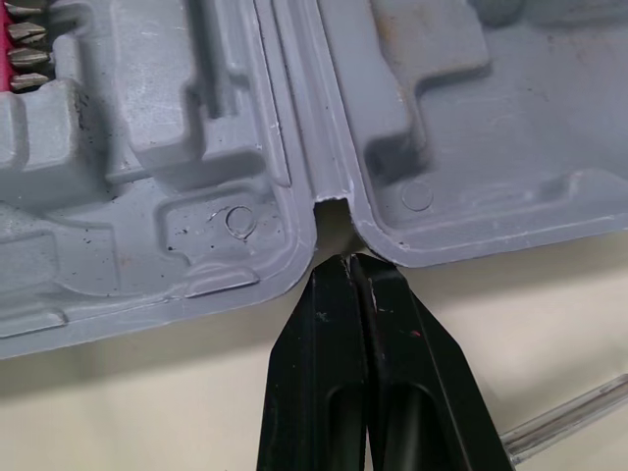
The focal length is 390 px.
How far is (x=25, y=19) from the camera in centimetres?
10.4

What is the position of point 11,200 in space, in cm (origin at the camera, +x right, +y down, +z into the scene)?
(-7.8, -0.9, 9.7)

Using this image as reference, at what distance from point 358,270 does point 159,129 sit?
0.197ft

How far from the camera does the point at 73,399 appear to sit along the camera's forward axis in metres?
0.099

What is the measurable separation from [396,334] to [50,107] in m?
0.099

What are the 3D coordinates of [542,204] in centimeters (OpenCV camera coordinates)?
(5.4, -0.8, 9.2)

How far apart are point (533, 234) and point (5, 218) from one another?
0.424ft

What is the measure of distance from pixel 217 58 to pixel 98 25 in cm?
3.5

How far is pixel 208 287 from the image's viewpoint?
0.082 m

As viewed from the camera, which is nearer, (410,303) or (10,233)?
(410,303)

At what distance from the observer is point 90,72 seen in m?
0.104

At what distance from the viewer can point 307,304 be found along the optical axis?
7.8 cm

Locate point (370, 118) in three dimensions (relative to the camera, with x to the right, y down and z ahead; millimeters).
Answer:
(13, -29, 94)

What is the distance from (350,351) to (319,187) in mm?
39

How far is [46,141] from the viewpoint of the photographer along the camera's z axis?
94 millimetres

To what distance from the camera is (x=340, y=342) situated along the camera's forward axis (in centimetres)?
6.4

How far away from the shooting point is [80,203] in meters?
0.101

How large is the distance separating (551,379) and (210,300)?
0.086 m

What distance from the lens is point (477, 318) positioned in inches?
3.86

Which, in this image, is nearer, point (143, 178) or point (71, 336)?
point (71, 336)

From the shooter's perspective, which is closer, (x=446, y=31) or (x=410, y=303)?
(x=410, y=303)
